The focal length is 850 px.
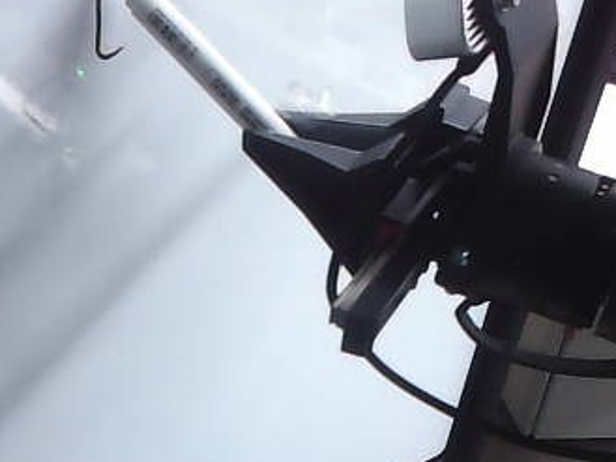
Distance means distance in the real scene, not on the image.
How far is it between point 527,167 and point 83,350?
269 millimetres

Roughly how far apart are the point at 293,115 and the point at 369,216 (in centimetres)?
6.5

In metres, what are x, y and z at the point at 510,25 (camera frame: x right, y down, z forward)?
(0.063, -0.064, 0.272)

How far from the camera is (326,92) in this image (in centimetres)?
48.0

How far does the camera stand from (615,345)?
0.315 metres

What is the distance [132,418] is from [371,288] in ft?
0.882

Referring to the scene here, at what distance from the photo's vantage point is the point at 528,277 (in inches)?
11.93

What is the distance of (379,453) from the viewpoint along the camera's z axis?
2.297 feet

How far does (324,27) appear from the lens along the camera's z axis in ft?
1.506

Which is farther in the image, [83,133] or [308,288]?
[308,288]

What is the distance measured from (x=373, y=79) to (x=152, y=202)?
0.149 meters

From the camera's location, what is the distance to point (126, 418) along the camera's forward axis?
0.504 meters

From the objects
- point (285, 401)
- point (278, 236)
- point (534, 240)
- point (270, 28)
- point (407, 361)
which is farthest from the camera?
point (407, 361)

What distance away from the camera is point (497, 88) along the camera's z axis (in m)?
0.287

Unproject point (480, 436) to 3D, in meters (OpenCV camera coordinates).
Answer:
(0.157, 0.188, 0.762)

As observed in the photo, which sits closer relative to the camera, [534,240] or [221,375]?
[534,240]

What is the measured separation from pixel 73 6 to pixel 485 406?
0.516m

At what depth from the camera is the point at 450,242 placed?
1.015 ft

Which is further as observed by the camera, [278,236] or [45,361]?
[278,236]

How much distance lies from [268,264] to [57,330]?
133 mm

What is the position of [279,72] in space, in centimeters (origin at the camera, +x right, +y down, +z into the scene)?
(-1.5, -8.3, 45.5)

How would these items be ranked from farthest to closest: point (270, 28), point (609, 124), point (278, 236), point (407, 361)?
point (609, 124) → point (407, 361) → point (278, 236) → point (270, 28)

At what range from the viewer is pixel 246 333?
53.1cm
